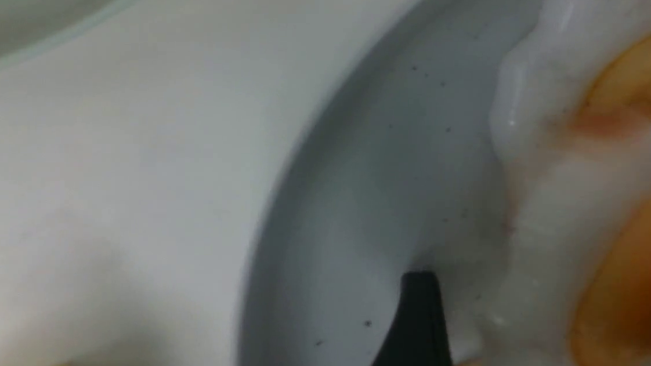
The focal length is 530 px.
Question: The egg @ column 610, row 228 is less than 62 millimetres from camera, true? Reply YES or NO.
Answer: NO.

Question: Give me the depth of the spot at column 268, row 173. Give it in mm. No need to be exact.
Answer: 123 millimetres.

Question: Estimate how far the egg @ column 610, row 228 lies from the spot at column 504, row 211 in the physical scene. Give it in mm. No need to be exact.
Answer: 25 millimetres.

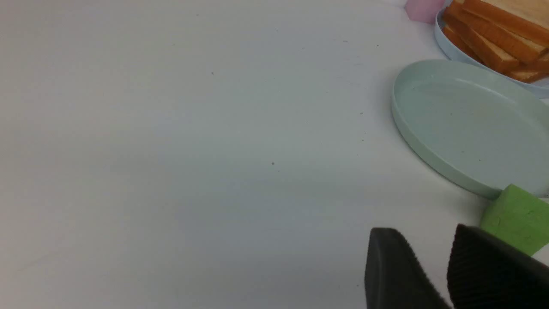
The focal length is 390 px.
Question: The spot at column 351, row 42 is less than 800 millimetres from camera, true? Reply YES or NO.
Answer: YES.

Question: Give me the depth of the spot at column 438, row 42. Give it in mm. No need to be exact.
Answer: 484 millimetres.

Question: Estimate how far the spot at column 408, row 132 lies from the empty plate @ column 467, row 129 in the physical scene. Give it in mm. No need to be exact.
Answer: 91 millimetres.

